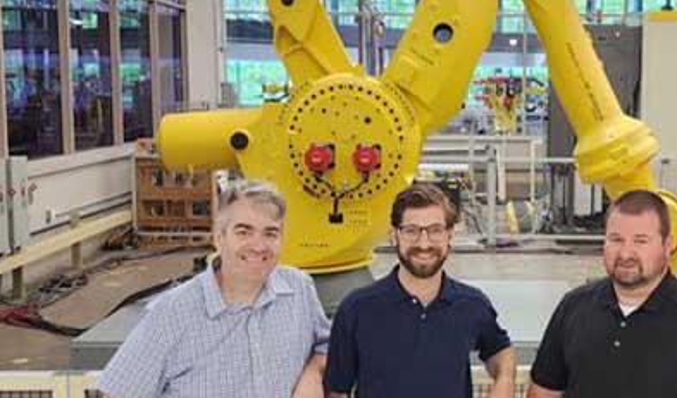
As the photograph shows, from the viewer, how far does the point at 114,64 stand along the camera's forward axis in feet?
48.7

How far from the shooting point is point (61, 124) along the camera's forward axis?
43.0 ft

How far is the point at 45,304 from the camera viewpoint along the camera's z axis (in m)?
10.2

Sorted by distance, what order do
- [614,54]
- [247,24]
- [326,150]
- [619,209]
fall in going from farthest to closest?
1. [247,24]
2. [614,54]
3. [326,150]
4. [619,209]

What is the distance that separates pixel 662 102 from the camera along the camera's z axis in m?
12.3

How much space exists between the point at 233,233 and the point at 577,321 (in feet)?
2.91

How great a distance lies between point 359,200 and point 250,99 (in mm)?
14725

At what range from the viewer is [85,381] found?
10.0 feet

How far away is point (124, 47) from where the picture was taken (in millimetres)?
15605

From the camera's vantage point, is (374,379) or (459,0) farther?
(459,0)

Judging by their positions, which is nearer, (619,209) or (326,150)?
(619,209)

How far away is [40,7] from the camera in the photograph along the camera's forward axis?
1260 cm

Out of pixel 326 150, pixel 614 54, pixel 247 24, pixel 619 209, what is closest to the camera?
pixel 619 209

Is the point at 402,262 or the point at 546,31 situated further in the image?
the point at 546,31

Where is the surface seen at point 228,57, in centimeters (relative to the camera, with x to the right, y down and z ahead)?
(-203, -263, 2012)

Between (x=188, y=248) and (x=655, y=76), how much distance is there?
6.15 metres

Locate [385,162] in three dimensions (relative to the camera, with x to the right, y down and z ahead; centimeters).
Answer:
(29, -22, 654)

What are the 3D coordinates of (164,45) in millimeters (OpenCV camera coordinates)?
(-2827, -2514, 17847)

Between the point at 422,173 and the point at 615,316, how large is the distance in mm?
11915

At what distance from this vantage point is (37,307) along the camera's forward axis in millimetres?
9847

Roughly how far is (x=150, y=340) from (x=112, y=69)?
12722 mm

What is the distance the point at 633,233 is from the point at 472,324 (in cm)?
50

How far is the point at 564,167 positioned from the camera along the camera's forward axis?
44.3 feet
